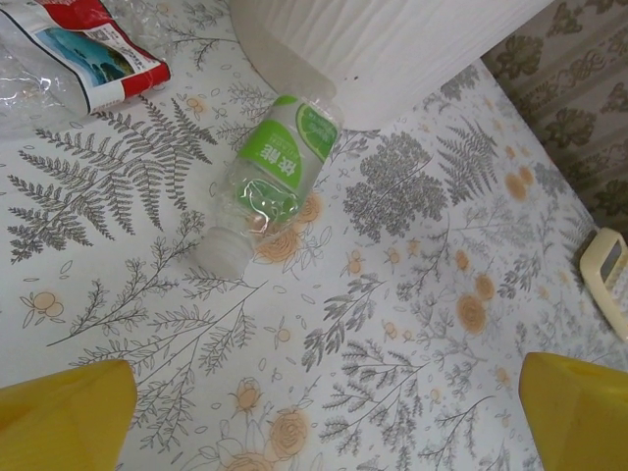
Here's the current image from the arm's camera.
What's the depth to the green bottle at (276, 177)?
approximately 25.4 cm
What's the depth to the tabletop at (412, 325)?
approximately 34.1 cm
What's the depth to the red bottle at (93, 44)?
approximately 24.5 cm
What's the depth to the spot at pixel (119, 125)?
approximately 27.2 cm
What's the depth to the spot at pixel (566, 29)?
approximately 55.1 cm
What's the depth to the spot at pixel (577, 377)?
approximately 7.5 cm
